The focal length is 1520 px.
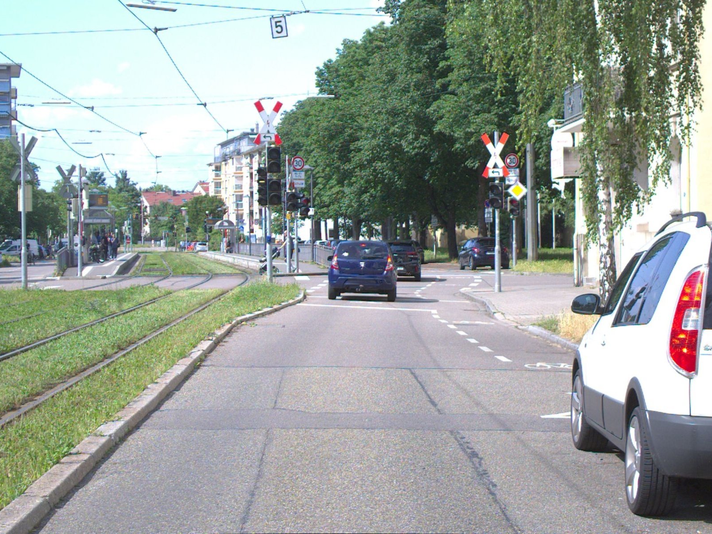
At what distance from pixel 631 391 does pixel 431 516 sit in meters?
1.35

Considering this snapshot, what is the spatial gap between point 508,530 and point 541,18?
14.8 m

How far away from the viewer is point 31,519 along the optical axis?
781 centimetres

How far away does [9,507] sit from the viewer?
8117 millimetres

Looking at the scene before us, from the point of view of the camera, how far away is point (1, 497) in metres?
8.50

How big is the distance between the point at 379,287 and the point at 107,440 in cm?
2699

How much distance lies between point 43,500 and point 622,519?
10.4 feet

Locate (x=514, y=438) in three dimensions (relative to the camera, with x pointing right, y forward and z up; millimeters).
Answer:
(1204, 11640, -1300)

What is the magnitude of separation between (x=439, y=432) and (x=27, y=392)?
462cm

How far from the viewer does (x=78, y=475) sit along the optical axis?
9134mm

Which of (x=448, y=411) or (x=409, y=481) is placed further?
(x=448, y=411)

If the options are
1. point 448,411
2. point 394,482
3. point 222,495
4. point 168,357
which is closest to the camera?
point 222,495

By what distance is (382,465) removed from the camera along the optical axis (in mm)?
10210

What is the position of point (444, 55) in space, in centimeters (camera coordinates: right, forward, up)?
(420, 7211, 993)

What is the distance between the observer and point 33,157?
1673 inches

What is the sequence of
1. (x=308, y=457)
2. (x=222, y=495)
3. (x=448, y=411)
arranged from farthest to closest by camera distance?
(x=448, y=411)
(x=308, y=457)
(x=222, y=495)

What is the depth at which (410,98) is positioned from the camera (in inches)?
2919

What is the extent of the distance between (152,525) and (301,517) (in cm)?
82

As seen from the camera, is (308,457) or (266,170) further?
(266,170)

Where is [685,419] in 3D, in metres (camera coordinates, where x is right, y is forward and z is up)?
(1.68, 7.82, -0.77)

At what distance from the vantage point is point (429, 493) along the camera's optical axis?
9159 millimetres

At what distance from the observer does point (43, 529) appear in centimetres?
781

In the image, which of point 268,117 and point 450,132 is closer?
point 268,117
